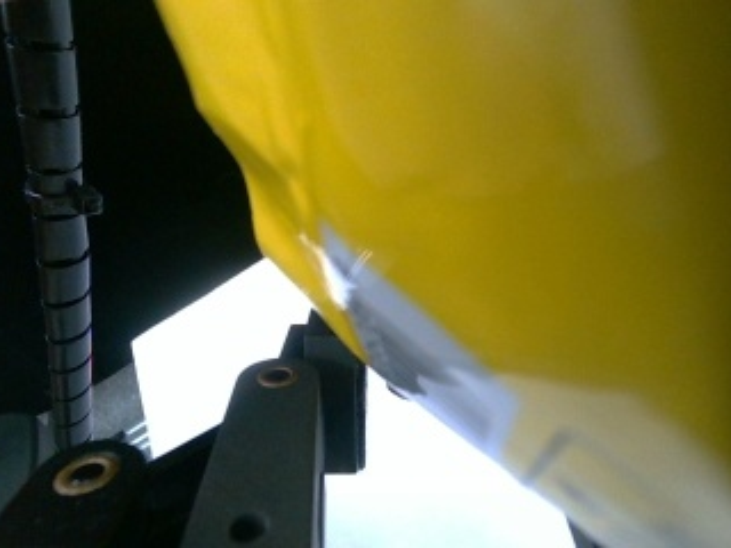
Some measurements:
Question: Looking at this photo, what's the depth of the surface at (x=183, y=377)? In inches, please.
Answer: The depth is 12.3 in.

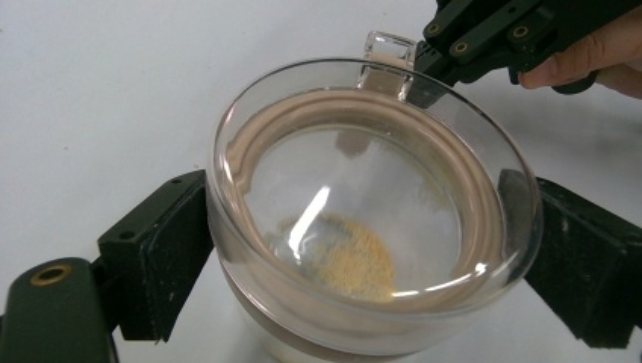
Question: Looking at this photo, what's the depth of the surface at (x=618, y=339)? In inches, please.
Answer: The depth is 2.7 in.

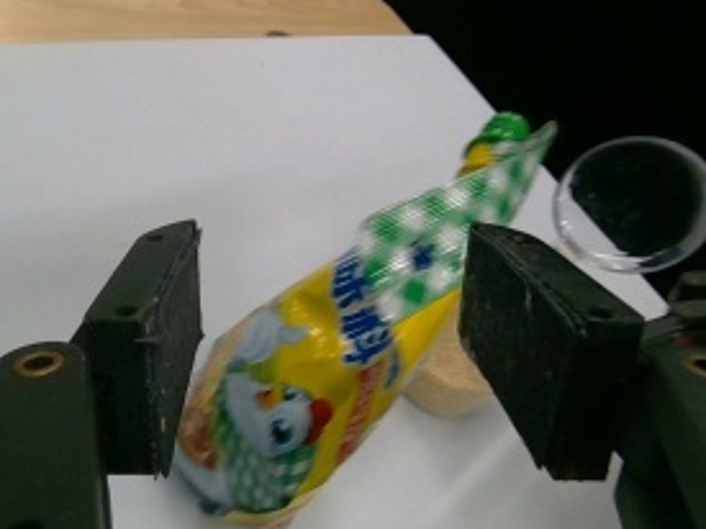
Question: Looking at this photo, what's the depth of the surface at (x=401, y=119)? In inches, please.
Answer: The depth is 21.8 in.

